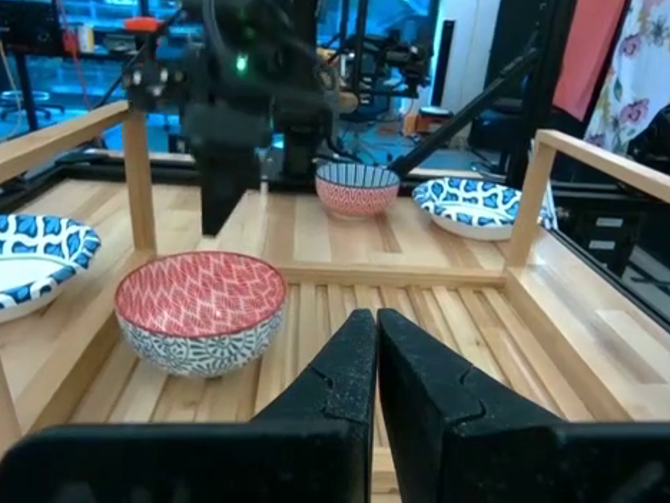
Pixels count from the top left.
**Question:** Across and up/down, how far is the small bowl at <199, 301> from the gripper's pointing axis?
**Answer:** left by 11.7 cm and down by 10.9 cm

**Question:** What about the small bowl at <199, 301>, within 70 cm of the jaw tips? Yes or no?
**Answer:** yes

